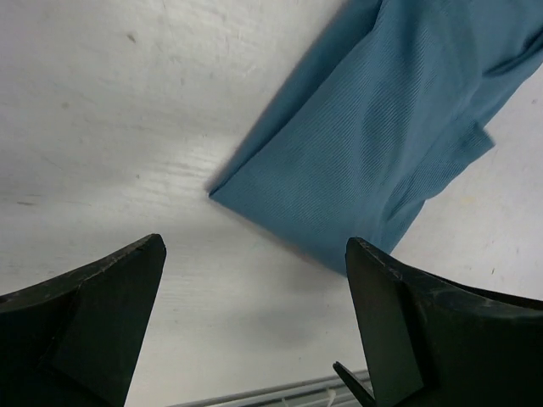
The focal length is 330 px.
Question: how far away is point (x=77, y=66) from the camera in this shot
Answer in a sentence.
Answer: From the viewpoint of this photo, point (x=77, y=66) is 0.150 meters away.

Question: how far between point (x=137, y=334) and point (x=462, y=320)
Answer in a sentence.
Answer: The distance from point (x=137, y=334) to point (x=462, y=320) is 0.107 meters.

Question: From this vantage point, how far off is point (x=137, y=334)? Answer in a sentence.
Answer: The depth at point (x=137, y=334) is 0.122 meters.

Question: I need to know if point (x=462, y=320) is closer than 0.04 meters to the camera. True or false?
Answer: false

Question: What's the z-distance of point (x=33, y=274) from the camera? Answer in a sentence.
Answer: The depth of point (x=33, y=274) is 0.182 meters.

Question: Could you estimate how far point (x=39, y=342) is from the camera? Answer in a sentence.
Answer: The depth of point (x=39, y=342) is 0.070 meters.

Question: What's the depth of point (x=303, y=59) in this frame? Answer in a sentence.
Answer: The distance between the lens and point (x=303, y=59) is 0.195 meters.

